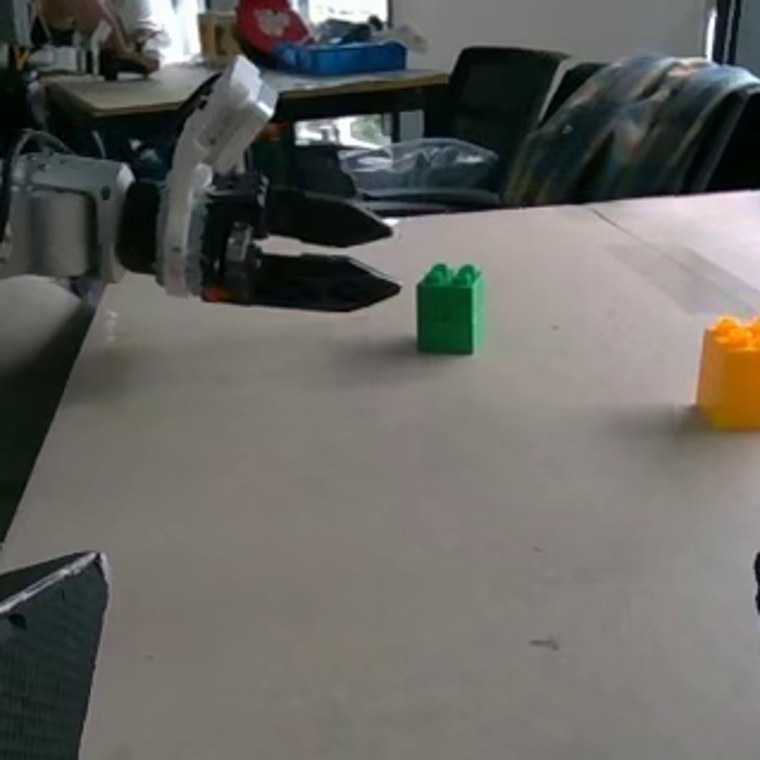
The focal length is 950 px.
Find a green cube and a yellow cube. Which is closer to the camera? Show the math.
Green cube: pixel (451, 296), depth ~ 48.4 cm
Yellow cube: pixel (746, 377), depth ~ 38.9 cm
Compare the depths: 38.9 < 48.4
Answer: yellow cube
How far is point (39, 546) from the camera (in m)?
0.352
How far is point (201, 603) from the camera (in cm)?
31.5
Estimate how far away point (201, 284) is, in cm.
47.8
